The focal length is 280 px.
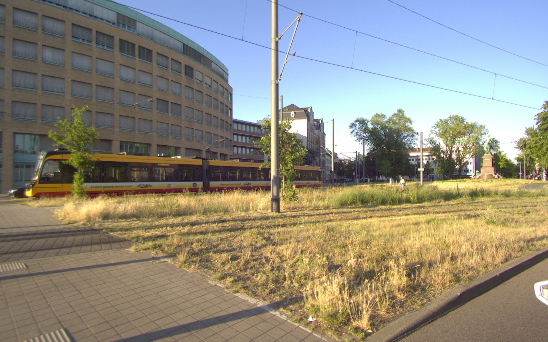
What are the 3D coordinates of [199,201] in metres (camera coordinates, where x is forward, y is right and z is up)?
(11.71, -3.20, -1.15)

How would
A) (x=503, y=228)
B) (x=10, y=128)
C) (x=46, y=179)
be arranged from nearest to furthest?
1. (x=503, y=228)
2. (x=46, y=179)
3. (x=10, y=128)

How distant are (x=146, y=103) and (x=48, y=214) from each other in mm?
37575

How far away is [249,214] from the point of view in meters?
10.1

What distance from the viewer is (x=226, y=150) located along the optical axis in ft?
207

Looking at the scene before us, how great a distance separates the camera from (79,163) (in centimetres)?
1735

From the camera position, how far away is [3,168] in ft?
105

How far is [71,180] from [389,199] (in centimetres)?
2073

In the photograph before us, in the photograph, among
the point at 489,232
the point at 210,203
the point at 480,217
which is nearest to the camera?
the point at 489,232

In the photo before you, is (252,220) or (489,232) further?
(252,220)

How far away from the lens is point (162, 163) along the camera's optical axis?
79.6ft

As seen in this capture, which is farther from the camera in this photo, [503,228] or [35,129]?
[35,129]

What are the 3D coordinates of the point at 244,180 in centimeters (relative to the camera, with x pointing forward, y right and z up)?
(3141, -355, -83)

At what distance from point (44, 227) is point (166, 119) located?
41312 millimetres

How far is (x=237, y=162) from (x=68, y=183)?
1541 cm

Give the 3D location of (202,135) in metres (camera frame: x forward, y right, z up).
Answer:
(53.50, -13.94, 6.88)

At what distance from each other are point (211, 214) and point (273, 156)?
3.50 metres

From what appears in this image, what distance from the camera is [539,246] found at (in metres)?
5.49

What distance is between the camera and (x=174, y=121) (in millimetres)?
47345

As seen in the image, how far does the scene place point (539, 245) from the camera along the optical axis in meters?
5.60

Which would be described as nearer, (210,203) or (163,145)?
(210,203)

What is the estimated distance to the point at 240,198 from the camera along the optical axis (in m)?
13.6

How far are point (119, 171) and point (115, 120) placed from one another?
20274mm
